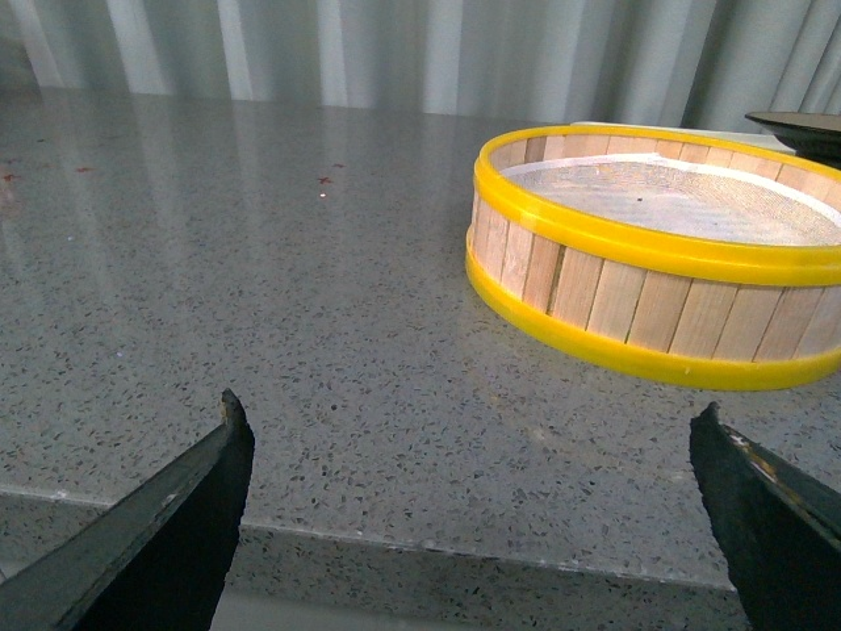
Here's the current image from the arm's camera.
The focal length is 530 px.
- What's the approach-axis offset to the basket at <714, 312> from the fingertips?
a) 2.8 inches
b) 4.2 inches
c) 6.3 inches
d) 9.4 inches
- b)
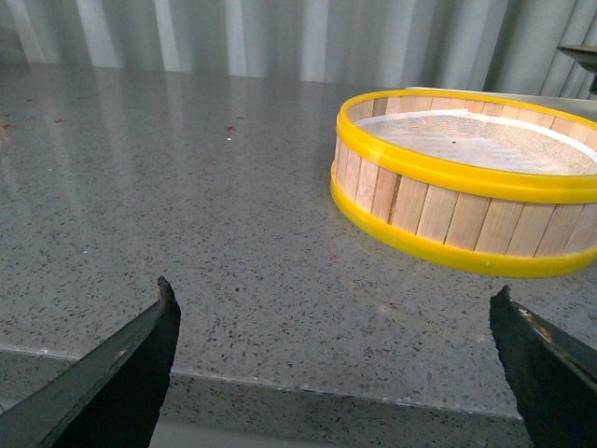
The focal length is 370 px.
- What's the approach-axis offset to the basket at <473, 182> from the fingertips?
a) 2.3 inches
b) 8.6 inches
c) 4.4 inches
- c)
